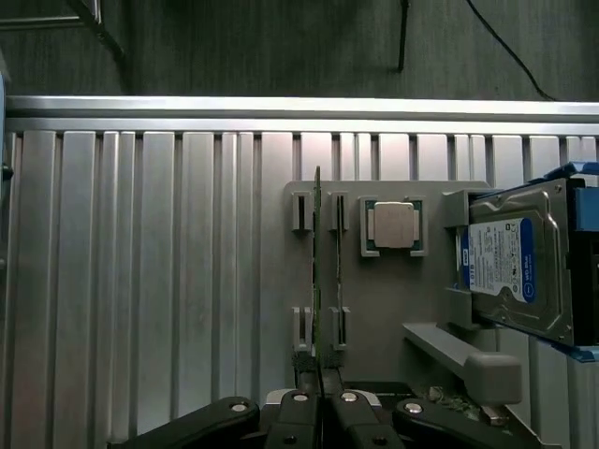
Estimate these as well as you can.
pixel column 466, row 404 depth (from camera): 31 cm
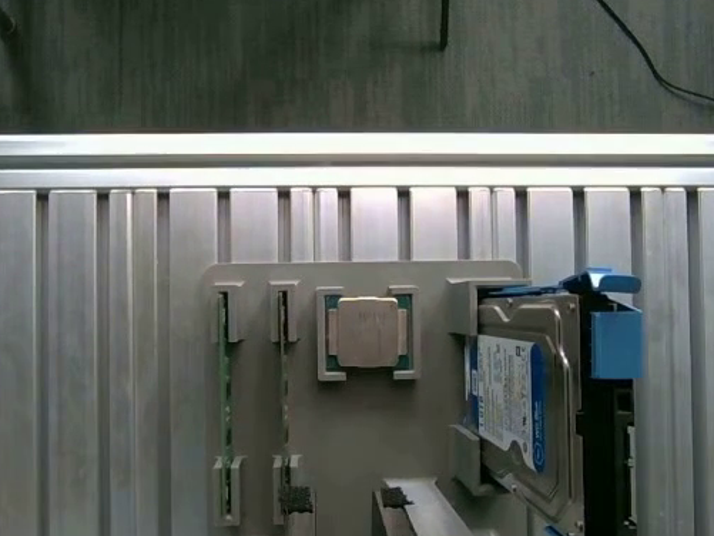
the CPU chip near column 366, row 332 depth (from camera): 35 cm
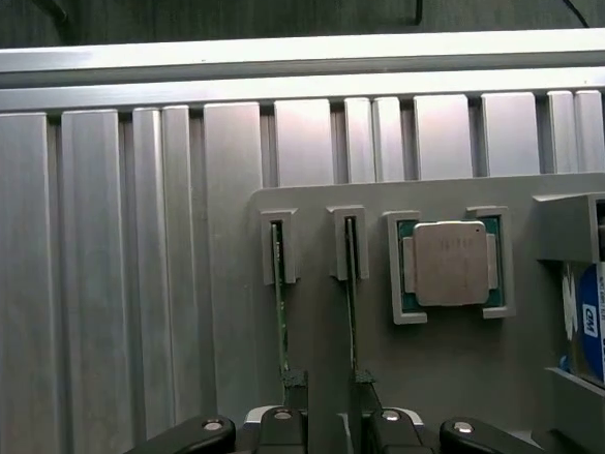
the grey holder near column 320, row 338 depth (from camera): 22 cm
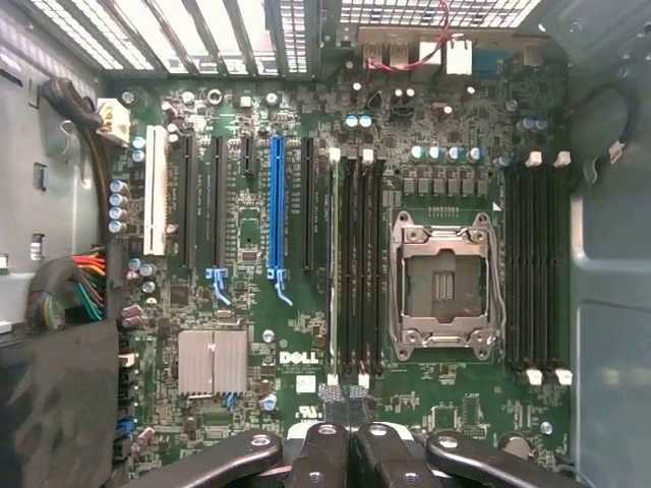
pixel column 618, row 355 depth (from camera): 24 cm
